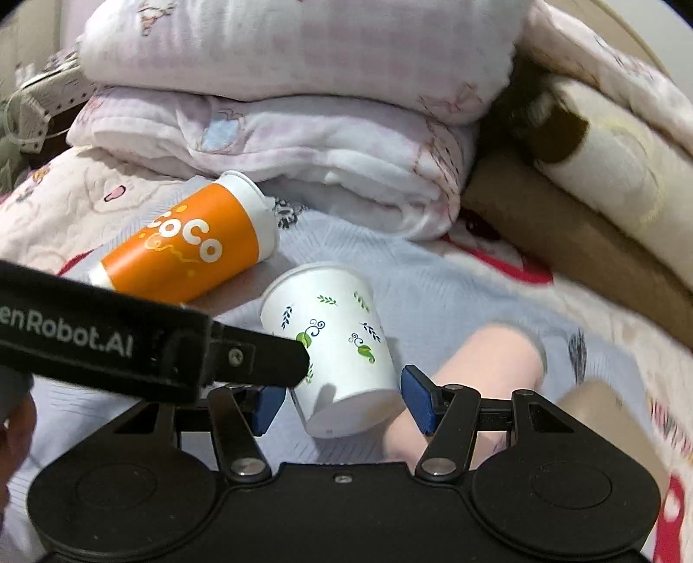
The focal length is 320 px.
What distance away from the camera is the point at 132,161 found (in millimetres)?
390

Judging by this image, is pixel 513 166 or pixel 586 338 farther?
pixel 513 166

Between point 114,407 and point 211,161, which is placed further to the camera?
point 211,161

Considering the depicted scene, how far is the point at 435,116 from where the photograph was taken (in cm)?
28.7

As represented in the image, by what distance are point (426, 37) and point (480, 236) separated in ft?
0.884

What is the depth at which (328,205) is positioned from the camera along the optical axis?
33.3 cm

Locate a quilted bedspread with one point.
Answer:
[584,303]

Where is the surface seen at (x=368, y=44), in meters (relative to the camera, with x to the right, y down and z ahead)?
(0.024, -0.222, 0.213)

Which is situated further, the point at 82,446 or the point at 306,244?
the point at 306,244

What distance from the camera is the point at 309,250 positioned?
0.958ft

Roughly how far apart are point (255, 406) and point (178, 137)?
384 mm

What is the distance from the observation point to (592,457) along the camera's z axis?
1.94 inches

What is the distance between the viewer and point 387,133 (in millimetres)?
272

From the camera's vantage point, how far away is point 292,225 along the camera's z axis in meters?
0.308

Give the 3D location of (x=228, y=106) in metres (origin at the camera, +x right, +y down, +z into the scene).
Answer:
(-0.139, -0.241, 0.329)

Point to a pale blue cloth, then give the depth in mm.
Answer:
[433, 285], 284 mm

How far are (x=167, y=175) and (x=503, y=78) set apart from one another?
17.34 inches

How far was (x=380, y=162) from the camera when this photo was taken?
27.4 centimetres

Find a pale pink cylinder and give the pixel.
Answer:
(471, 381)

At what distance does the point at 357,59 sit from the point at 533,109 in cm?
23.8
